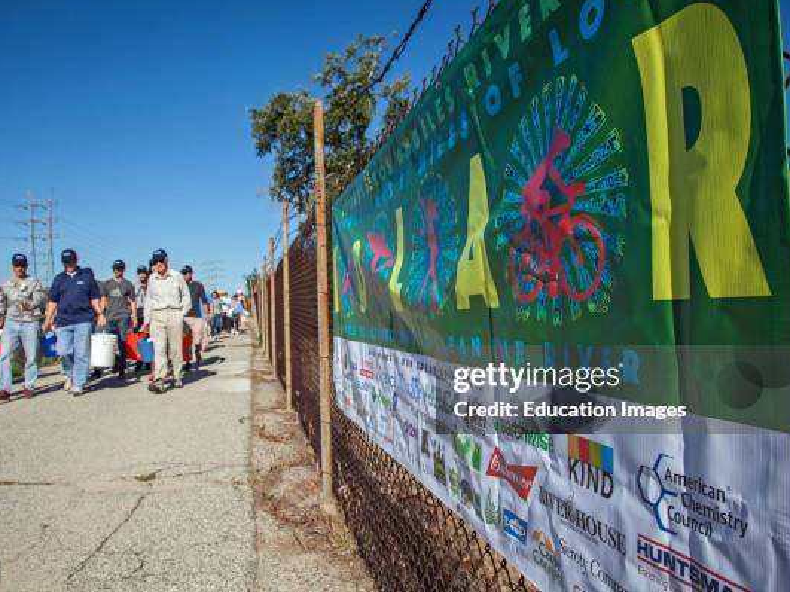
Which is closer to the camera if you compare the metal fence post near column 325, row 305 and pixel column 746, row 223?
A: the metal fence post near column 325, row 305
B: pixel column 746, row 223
B
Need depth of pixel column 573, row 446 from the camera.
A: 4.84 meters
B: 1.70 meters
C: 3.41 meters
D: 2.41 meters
D
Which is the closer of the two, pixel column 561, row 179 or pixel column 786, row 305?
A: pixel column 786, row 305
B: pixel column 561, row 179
A
